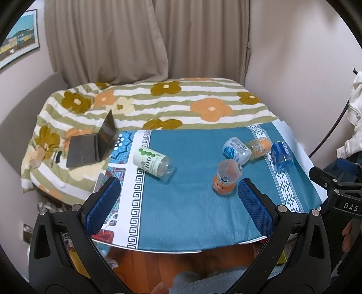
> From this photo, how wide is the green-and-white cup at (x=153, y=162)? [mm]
62 millimeters
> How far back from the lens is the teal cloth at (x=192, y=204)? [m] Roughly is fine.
0.32 meters
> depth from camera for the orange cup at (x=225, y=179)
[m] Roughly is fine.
0.28 meters
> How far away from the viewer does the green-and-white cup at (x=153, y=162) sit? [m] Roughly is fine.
0.35 meters
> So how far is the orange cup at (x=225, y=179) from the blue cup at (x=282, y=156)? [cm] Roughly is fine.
23 centimeters
